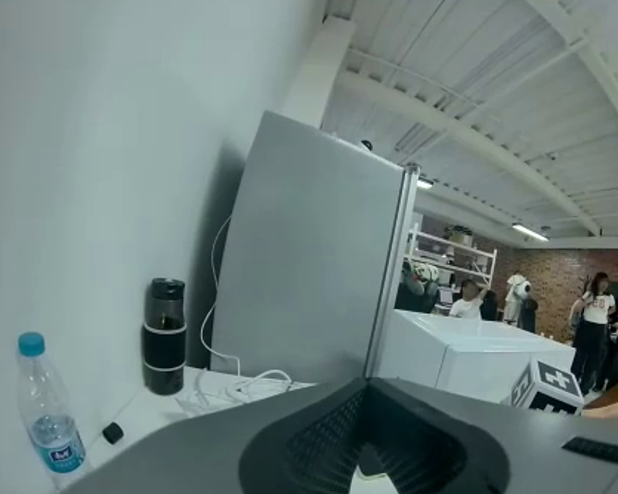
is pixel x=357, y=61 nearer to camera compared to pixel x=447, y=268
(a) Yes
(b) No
(a) Yes
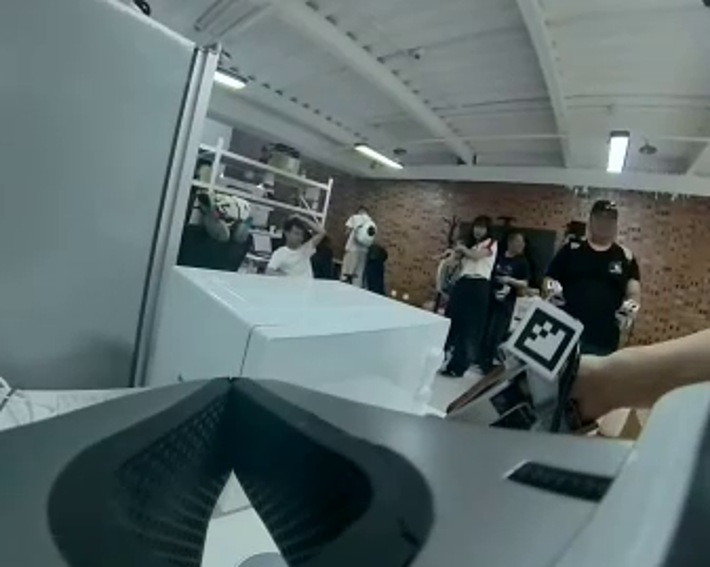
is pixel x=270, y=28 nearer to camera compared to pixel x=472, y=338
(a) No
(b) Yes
(b) Yes
